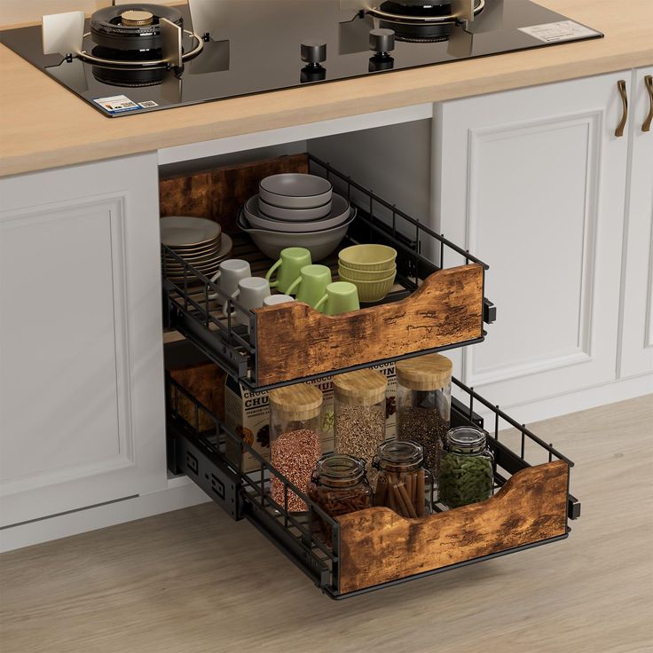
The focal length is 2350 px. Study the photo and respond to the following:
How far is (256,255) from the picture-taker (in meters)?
4.75

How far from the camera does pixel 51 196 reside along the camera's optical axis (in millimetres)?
3926

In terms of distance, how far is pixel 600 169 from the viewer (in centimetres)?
473

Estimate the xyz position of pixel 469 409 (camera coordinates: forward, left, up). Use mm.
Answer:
(4495, -274, -159)

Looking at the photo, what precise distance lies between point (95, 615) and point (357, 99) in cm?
103

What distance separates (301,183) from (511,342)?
0.55m

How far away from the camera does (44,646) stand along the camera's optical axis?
393 centimetres

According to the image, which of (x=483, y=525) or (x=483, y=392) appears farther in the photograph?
(x=483, y=392)

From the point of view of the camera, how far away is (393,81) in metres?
4.34

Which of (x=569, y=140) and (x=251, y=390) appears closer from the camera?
(x=251, y=390)

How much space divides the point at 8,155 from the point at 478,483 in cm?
98

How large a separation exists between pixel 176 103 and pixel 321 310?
1.48 feet

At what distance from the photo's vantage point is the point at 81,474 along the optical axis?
430 centimetres

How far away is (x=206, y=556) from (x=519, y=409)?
3.10 feet

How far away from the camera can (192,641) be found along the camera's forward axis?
3.96 meters

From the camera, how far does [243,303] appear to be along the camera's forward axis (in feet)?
13.5

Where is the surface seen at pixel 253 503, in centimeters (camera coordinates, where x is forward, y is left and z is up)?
(402, 13, -30)

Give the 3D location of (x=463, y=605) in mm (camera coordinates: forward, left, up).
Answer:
(4102, -239, -487)

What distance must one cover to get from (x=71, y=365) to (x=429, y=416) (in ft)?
2.14

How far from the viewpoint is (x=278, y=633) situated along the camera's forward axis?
13.1 ft
